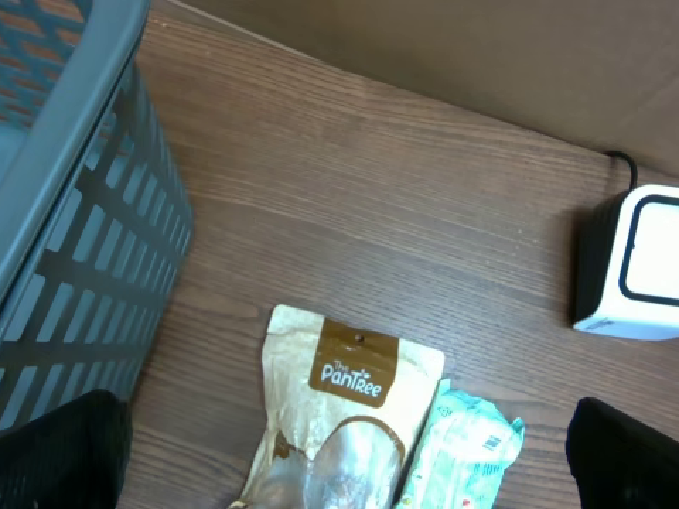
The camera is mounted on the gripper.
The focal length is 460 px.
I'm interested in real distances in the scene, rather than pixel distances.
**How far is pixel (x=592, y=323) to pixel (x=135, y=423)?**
39.6 cm

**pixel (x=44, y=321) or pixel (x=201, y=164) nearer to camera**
Pixel (x=44, y=321) is nearer the lens.

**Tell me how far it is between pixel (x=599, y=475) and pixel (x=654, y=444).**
I'd say 1.7 cm.

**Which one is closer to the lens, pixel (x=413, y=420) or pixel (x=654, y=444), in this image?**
Pixel (x=654, y=444).

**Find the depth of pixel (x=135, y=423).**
38.3 cm, roughly.

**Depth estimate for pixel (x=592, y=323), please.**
It's roughly 38.9 cm from the lens.

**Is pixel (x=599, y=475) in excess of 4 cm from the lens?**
yes

